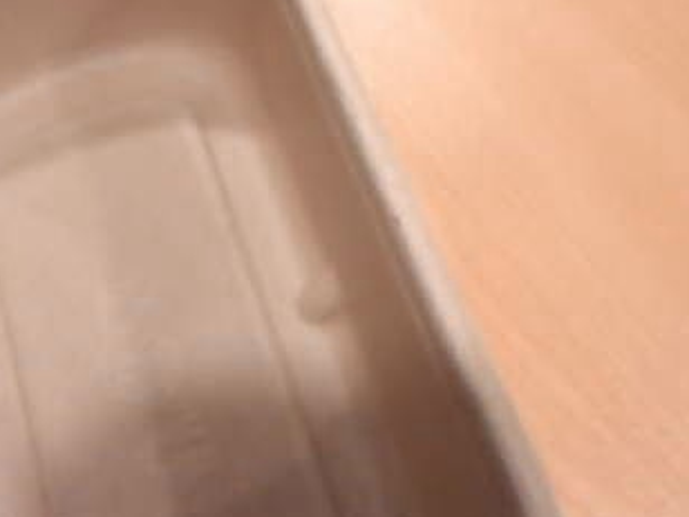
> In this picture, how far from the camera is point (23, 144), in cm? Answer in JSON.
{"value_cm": 22.9}
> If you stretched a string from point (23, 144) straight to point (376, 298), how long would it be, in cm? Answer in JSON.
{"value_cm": 8.9}
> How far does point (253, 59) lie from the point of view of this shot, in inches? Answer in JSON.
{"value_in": 9.0}
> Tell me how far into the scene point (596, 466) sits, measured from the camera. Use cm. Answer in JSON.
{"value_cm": 18.5}
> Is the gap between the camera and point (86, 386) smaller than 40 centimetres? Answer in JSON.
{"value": true}
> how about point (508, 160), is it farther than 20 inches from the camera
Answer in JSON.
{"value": false}
